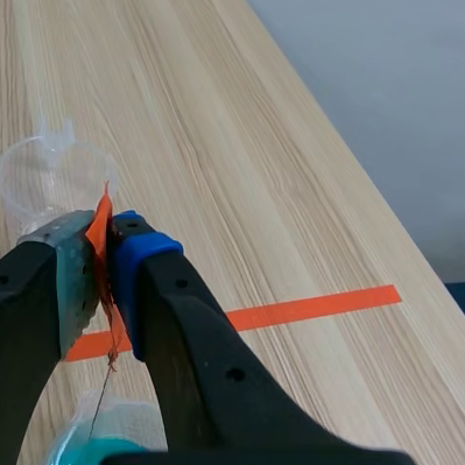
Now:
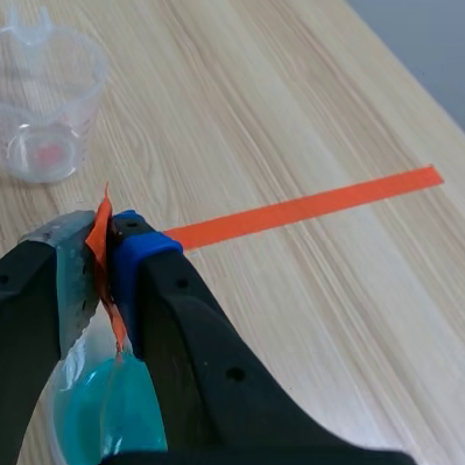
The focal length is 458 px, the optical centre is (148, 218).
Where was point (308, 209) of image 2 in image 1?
[278, 315]
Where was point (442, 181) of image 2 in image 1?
[400, 300]
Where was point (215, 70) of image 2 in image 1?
[210, 177]
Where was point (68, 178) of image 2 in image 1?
hidden
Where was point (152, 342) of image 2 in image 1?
on the gripper
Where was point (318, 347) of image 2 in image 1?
hidden
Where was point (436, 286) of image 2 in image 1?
[385, 398]
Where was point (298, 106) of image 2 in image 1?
[280, 218]
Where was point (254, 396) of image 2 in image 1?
on the gripper
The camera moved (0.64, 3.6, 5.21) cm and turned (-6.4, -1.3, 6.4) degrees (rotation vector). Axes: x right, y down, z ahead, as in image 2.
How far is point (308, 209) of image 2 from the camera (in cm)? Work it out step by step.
Same point in image 1: (278, 315)
Lens distortion: small
Without the rotation = (278, 315) rotated by (6.4, 1.3, -6.4) degrees = (294, 248)
Parallax in y = 248 - 209 = 39 px
Pixels from centre = 248 - 218 = 30 px
Depth = (focal length * move down - pixels from centre * move ahead) / parallax = (458 * 3.6 - 30 * 5.21) / 39 = (1648.8 - 156.3) / 39 = 1492.5 / 39 = 38.3 cm
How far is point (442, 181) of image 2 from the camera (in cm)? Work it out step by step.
Same point in image 1: (400, 300)
Lens distortion: too large to triangulate
Depth by eye: about 40.9 cm
